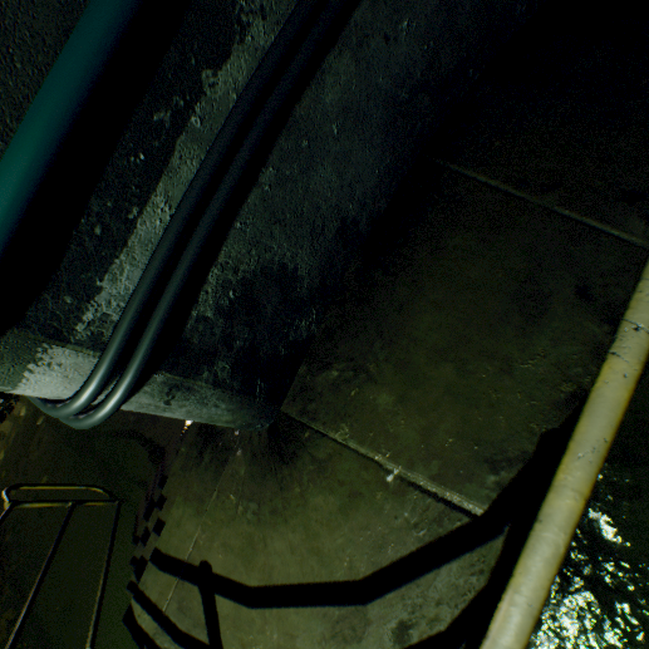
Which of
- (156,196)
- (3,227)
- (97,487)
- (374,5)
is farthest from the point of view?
(97,487)

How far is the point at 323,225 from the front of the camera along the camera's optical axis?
7.01 feet

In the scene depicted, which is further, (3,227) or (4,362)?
(4,362)

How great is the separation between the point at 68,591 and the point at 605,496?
16.5ft

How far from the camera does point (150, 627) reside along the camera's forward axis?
2.28m

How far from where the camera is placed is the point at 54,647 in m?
3.90

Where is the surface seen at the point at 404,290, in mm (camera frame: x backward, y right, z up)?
(-2218, 432, 181)

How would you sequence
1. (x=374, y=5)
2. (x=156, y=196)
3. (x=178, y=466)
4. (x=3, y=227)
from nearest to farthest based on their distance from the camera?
1. (x=3, y=227)
2. (x=156, y=196)
3. (x=374, y=5)
4. (x=178, y=466)

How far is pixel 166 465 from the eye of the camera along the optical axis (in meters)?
3.39

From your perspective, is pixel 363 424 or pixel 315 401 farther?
pixel 315 401

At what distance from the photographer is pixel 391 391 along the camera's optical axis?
6.77 feet

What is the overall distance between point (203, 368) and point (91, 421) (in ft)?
1.65

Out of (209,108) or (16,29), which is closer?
(16,29)

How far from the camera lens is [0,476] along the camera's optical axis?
5481 millimetres

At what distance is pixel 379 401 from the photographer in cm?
207

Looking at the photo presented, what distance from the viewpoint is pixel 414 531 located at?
1.79 metres

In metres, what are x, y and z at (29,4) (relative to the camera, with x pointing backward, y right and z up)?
(-0.97, -0.73, 0.79)

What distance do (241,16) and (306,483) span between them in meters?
2.04

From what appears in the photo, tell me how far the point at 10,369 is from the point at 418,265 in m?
1.87

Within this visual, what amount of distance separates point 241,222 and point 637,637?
280 cm

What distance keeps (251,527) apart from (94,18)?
224 cm

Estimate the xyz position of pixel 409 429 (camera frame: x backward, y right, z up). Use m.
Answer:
(-1.95, 0.41, -0.51)

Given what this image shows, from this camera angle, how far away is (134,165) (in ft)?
4.26
